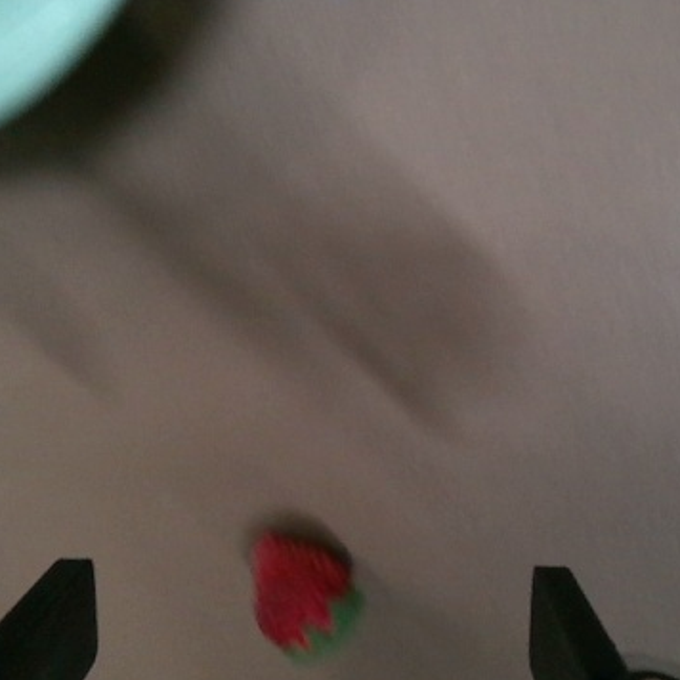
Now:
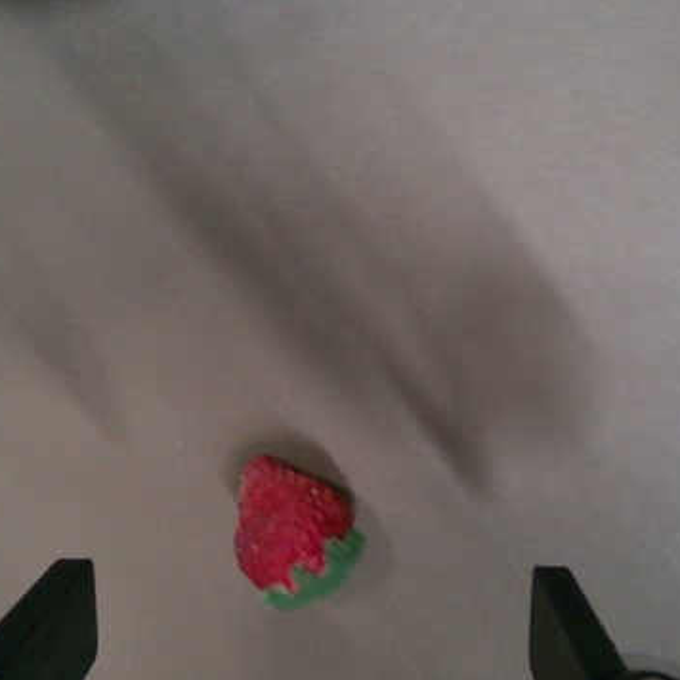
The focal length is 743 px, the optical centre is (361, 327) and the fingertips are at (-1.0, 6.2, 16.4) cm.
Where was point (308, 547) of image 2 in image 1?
[316, 611]
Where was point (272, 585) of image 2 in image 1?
[288, 642]
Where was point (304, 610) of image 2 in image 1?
[320, 653]
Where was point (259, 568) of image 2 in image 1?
[275, 629]
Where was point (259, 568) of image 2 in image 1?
[275, 629]
